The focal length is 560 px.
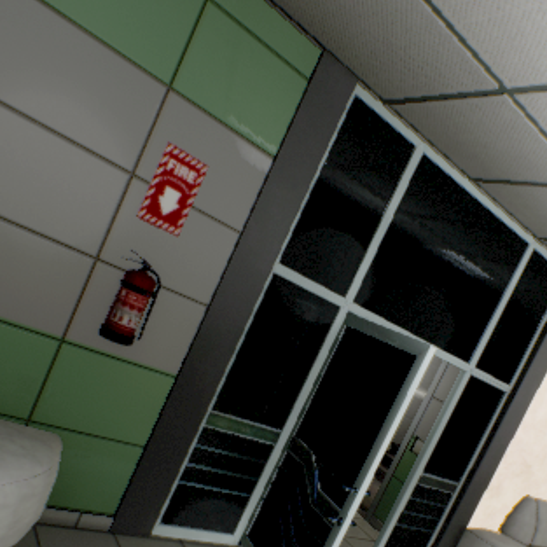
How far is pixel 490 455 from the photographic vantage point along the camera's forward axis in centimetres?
517

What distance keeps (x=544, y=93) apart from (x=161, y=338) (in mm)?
2460

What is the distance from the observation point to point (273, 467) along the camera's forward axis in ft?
13.3

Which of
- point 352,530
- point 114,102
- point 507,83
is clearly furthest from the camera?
point 352,530

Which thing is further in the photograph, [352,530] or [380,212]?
[352,530]

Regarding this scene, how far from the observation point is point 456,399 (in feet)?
16.0

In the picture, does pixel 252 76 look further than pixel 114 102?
Yes

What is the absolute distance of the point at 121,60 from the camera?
3.16m

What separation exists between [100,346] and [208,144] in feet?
4.35

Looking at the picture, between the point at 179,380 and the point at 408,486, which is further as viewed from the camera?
the point at 408,486

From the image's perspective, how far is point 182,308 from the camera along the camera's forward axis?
138 inches

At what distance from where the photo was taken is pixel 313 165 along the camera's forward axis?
3.75 meters

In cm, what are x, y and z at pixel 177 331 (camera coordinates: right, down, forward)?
(-59, 39, 352)

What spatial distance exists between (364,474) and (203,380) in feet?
3.95

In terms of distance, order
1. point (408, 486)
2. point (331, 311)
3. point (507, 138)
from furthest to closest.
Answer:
point (408, 486)
point (331, 311)
point (507, 138)

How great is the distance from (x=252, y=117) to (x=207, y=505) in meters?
2.62

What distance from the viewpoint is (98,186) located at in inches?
126

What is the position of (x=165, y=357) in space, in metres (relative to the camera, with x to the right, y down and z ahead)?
(-0.67, 0.55, 3.51)

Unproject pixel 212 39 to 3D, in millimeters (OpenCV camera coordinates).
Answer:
(-314, -1217, 3359)

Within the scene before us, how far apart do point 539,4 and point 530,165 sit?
148 cm

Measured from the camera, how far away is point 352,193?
399cm

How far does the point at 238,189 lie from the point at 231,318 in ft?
2.61

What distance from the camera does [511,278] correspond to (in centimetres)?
494
